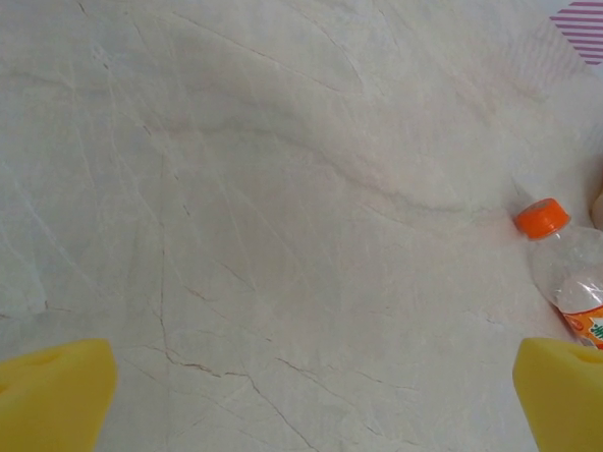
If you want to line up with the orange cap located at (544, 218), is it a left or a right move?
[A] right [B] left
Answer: [A] right
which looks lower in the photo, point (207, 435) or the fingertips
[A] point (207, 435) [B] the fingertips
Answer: [A] point (207, 435)
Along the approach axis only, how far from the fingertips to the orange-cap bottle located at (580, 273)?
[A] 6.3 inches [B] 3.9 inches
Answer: [A] 6.3 inches
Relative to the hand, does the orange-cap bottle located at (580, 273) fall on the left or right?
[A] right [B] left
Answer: [A] right
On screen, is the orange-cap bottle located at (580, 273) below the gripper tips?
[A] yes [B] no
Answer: [B] no
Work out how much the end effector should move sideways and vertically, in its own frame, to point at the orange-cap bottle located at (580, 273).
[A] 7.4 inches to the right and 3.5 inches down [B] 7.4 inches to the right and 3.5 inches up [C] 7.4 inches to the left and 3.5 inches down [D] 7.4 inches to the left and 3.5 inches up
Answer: [A] 7.4 inches to the right and 3.5 inches down
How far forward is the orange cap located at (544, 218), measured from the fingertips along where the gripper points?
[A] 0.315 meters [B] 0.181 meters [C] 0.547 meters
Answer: [B] 0.181 meters
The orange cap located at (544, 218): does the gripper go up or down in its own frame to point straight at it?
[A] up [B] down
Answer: [B] down
